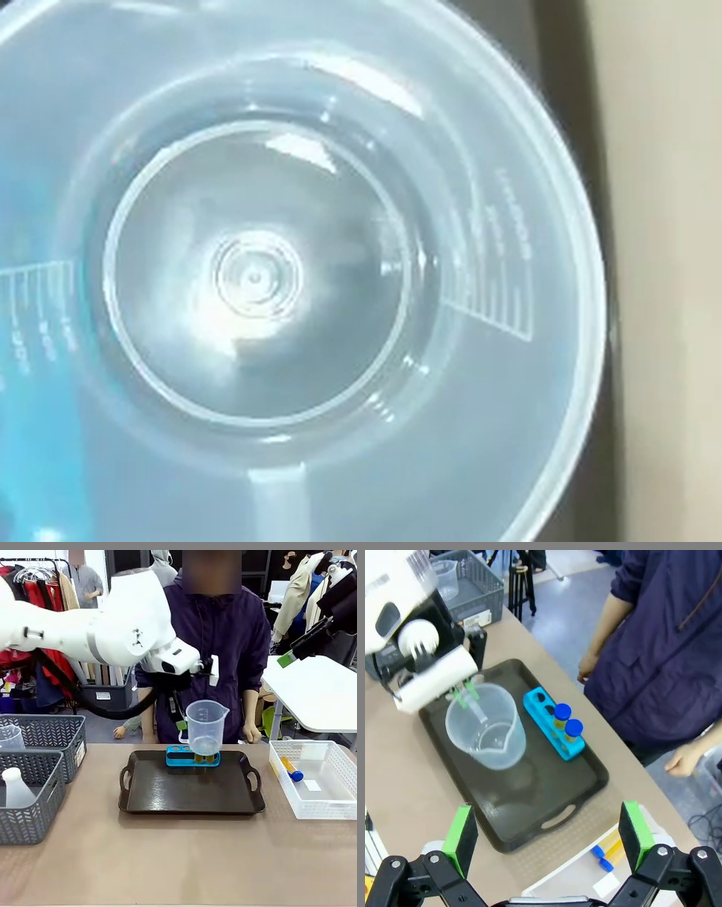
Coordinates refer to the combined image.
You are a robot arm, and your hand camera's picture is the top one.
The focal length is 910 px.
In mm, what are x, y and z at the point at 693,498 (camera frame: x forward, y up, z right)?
(357, -90, 142)

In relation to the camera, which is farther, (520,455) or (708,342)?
(708,342)

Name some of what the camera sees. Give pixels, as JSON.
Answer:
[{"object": "measuring beaker", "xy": [239, 285]}]

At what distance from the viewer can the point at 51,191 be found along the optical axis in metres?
0.14

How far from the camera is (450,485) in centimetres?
13.9

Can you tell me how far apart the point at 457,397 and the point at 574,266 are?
4.9 cm

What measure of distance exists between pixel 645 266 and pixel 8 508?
0.961ft

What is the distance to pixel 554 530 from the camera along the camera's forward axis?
36.2 cm

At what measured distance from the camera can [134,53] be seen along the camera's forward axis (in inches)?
4.94

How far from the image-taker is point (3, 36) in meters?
0.10

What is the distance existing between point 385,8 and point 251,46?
27 mm

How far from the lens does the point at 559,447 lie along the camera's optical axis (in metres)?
0.11

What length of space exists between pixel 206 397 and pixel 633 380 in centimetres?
22.8

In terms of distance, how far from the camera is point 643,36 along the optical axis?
0.36 meters

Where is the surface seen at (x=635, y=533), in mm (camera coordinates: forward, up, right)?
(360, -105, 118)

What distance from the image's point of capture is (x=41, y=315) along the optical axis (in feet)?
0.48
